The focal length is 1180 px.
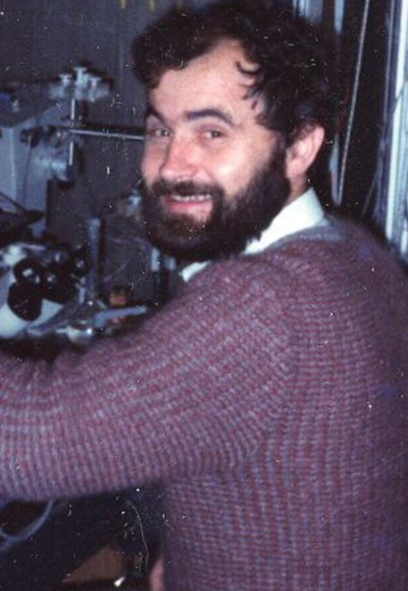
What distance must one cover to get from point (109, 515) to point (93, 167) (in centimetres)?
77

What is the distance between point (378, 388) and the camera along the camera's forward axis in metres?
1.49

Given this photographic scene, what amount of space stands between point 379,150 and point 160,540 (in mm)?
855

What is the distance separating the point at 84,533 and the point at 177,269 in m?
0.63

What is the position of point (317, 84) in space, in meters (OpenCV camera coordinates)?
(0.17, -0.31, 1.73)

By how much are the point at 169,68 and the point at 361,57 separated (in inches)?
31.3

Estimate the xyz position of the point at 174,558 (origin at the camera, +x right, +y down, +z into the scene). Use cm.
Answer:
(-4, 35, 159)

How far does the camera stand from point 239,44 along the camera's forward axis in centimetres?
166

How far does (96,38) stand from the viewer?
2.32m

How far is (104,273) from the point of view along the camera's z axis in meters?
2.20

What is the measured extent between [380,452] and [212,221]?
0.38 m

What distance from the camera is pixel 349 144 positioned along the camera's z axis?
2.38 metres

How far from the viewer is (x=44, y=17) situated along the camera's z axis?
2326 millimetres

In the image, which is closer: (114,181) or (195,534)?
(195,534)

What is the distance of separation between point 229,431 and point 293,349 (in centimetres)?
12

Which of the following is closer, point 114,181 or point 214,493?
point 214,493

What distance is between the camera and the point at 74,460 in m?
1.32

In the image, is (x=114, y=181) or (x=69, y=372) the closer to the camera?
(x=69, y=372)

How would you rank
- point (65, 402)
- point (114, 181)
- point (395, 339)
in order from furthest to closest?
1. point (114, 181)
2. point (395, 339)
3. point (65, 402)

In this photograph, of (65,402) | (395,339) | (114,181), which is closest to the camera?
(65,402)

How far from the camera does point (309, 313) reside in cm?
143

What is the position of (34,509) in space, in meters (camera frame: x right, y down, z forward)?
(-0.23, 0.29, 1.66)

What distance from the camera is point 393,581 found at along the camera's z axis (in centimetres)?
157
